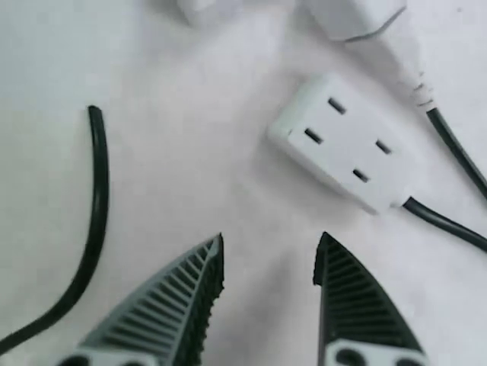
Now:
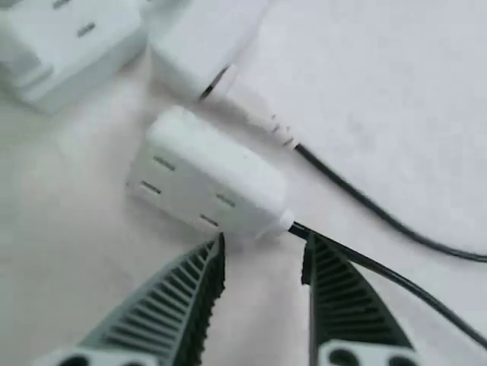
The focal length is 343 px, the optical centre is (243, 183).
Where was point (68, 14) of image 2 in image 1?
out of view
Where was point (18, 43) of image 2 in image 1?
out of view
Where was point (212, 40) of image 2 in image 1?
out of view
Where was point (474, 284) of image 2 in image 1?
out of view
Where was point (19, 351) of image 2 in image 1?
[156, 243]
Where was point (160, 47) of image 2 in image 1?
out of view
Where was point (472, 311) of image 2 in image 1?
out of view
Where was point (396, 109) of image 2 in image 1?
out of view
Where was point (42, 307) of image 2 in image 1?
[180, 209]
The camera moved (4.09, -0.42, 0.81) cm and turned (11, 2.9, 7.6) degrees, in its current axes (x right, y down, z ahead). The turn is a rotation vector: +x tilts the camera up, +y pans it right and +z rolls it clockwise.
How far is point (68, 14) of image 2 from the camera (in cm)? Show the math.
Same point in image 1: out of view, so can't triangulate
Depth ≈ 10.3 cm
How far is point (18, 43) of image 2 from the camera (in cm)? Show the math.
Same point in image 1: out of view, so can't triangulate
Depth ≈ 9.1 cm
